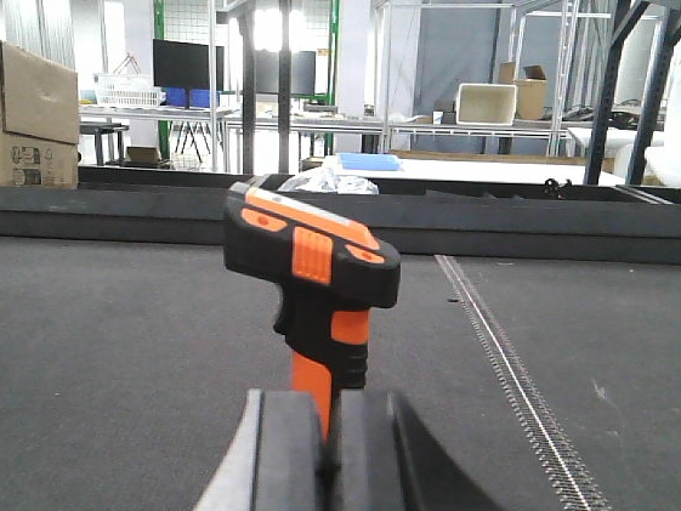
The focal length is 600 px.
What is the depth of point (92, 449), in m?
0.407
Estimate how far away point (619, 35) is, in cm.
182.7
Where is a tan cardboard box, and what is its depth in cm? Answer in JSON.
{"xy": [7, 118], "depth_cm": 92.3}
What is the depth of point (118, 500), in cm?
35.8
